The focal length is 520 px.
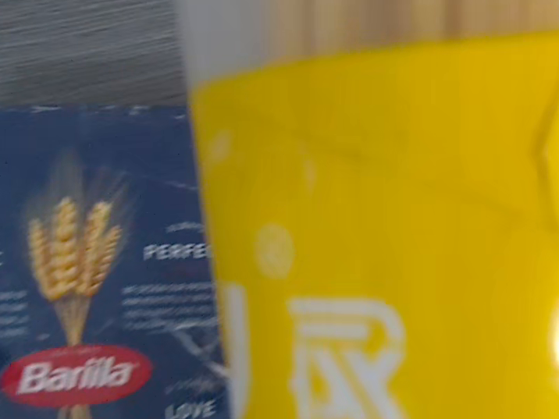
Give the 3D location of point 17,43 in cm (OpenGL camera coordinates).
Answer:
(-12.6, 7.8, -32.4)

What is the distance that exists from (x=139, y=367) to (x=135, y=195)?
60 mm

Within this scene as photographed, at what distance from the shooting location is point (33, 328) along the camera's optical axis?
0.709 feet

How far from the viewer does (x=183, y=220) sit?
21.6 cm

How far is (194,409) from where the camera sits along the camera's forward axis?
20.1 cm

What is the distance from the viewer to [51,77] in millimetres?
318

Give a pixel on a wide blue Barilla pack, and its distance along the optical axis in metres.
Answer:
(51, 374), 0.213 metres

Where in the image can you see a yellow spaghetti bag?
(430, 331)

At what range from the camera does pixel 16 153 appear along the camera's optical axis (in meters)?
0.230

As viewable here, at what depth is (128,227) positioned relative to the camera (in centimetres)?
21.8

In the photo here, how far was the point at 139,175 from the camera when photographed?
22.2 cm

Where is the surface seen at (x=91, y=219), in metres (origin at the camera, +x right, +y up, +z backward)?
(-0.065, -0.005, -0.221)

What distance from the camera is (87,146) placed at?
0.227m
